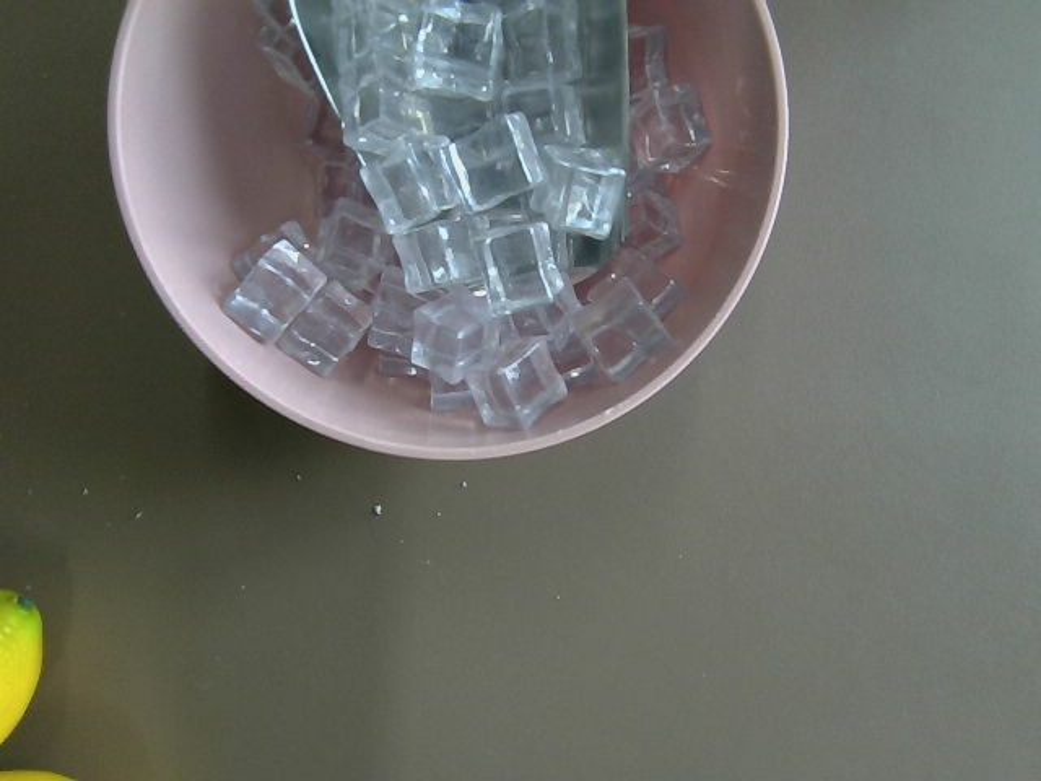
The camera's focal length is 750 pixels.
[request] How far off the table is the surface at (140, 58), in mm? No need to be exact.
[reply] 92
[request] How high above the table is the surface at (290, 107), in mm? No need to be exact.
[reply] 28
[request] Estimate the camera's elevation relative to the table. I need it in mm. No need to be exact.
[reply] 317
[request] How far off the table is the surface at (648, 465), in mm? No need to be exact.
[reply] 0
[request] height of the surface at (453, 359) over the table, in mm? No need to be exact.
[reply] 75
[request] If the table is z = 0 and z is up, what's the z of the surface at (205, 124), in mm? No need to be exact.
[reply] 63
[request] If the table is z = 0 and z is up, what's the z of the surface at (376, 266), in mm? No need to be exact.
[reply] 56
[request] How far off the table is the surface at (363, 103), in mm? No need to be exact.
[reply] 88
